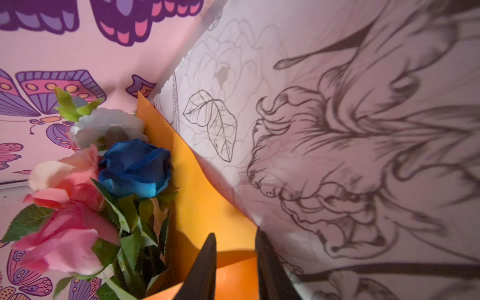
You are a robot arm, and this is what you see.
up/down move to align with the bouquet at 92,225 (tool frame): 0.024 metres down
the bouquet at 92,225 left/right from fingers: 0.111 metres left
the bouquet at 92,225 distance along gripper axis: 0.032 metres
